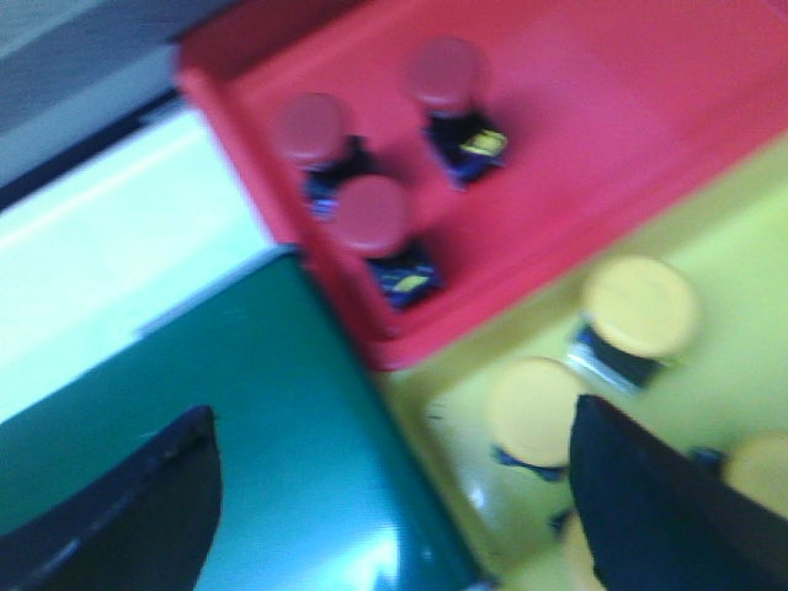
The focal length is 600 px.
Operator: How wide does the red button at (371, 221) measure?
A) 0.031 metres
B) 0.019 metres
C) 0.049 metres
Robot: A
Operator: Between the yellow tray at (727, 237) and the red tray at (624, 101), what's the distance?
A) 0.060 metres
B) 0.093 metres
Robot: B
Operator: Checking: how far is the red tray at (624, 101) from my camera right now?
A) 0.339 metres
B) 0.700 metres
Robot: A
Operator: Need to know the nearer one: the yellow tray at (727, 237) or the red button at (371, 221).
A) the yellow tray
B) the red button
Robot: B
